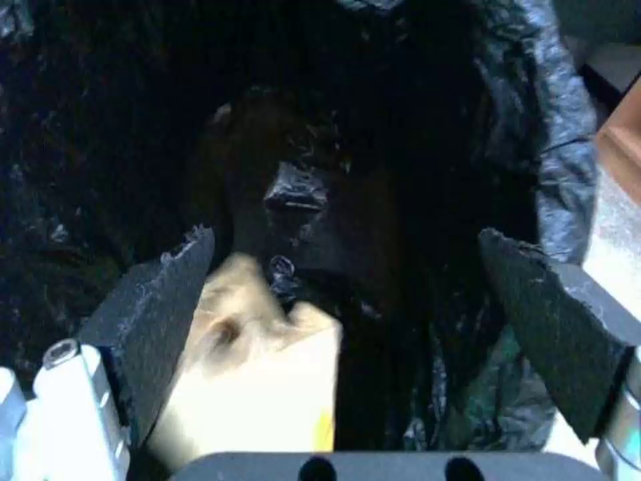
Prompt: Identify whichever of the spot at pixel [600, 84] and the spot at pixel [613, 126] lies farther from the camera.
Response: spot at pixel [600, 84]

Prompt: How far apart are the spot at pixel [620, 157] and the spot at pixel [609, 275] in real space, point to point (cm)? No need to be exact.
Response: 36

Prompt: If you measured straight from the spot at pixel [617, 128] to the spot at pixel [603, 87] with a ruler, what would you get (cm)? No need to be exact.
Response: 34

